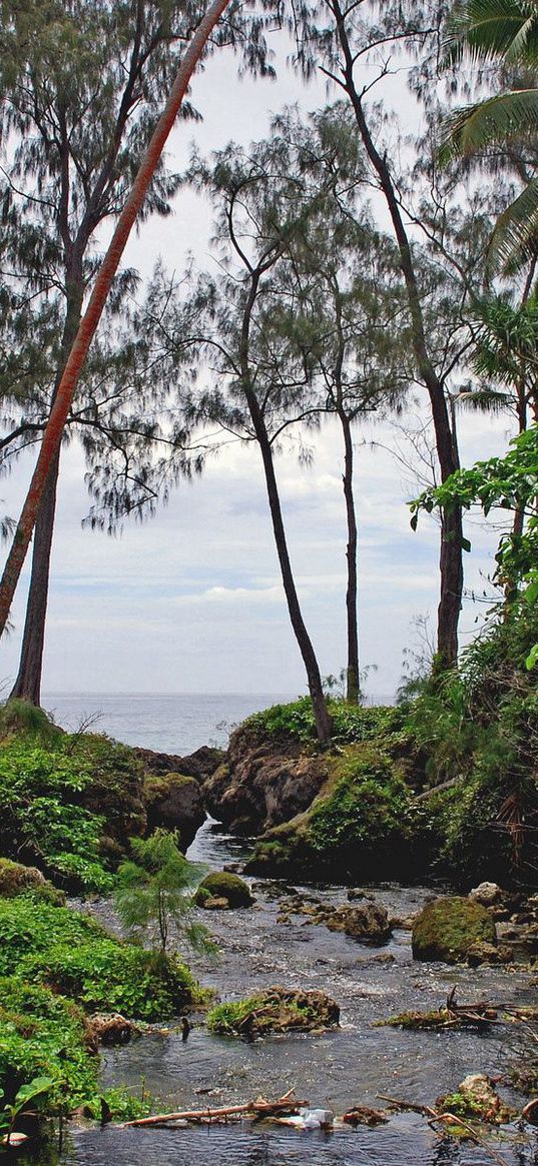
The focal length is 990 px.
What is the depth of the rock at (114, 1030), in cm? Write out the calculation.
Edge pixels: (91, 1033), (140, 1030)
True span ≈ 34.2 cm
Span in pixels = √((140 - 91)² + (1033 - 1030)²) = 49 px
Distance from the camera = focal length · true span / span in pixels = 990 · 34.2 / 49 = 691.0 cm
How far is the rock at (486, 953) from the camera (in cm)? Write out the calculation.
Edge pixels: (466, 956), (511, 952)
True span ≈ 44.5 cm
Span in pixels = √((511 - 466)² + (956 - 952)²) = 45 px
Distance from the camera = focal length · true span / span in pixels = 990 · 44.5 / 45 = 979.0 cm
